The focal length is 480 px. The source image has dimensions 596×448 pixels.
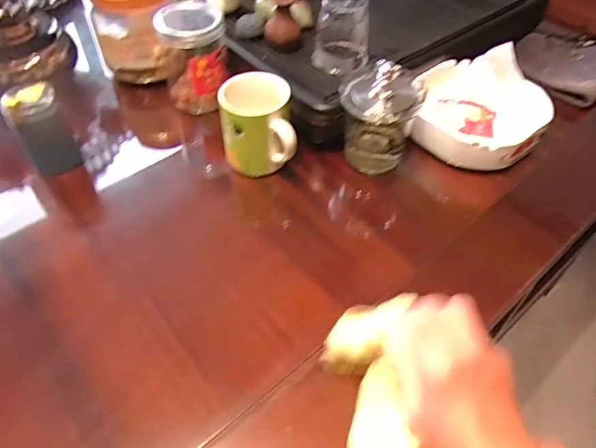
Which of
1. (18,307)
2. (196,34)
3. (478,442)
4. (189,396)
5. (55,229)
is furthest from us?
(196,34)

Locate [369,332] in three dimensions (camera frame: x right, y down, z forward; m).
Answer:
(0.054, 0.082, 0.359)

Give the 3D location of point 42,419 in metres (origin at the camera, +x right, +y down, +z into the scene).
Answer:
(-0.201, 0.154, 0.375)

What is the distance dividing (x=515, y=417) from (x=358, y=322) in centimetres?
12.4

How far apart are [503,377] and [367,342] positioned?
9.6cm

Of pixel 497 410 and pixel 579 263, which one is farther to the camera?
pixel 579 263

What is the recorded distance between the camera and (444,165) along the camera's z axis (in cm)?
58.1

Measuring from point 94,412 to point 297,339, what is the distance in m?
0.175

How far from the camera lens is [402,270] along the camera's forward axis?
475 millimetres

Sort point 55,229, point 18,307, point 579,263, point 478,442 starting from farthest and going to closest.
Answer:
point 579,263 > point 55,229 > point 18,307 > point 478,442

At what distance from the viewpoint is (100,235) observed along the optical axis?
1.660 feet

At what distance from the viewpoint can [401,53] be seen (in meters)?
0.643

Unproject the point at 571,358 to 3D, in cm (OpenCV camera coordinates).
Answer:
(54.8, 26.9, 95.3)

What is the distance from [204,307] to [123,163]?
1.349ft

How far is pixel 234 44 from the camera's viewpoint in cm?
60.7

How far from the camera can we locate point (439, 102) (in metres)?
0.581

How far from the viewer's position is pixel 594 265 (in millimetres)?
1093

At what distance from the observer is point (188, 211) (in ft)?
1.753

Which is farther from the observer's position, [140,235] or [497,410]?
[140,235]

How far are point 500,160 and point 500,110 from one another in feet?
0.268

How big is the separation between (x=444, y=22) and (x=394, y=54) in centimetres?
11.2

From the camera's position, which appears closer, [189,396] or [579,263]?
[189,396]

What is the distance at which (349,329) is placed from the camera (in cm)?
37.1
